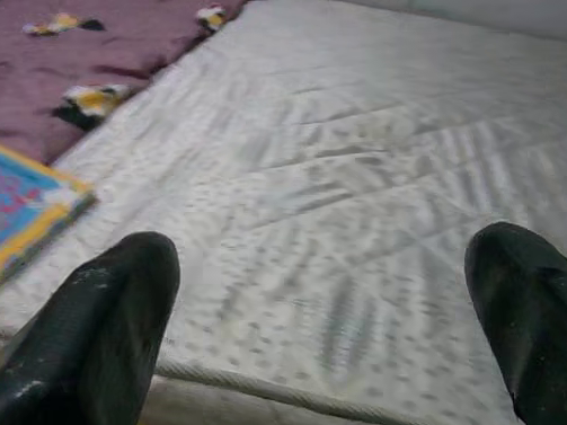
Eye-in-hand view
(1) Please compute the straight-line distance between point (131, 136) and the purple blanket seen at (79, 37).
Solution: Best guess: 13.0 inches.
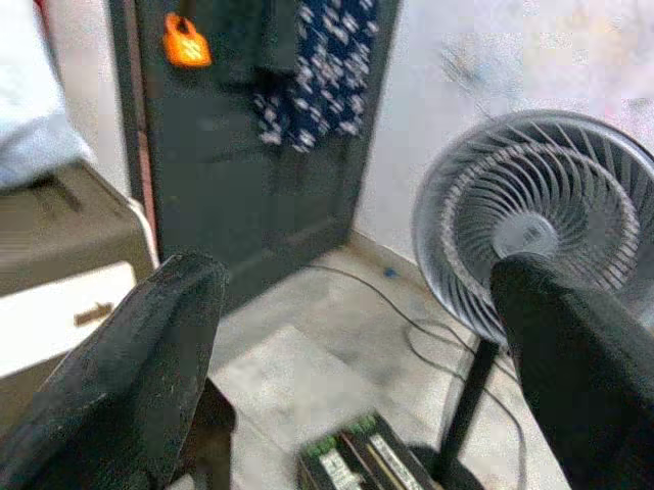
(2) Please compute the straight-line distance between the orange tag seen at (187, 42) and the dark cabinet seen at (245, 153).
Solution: Best guess: 11.5 inches.
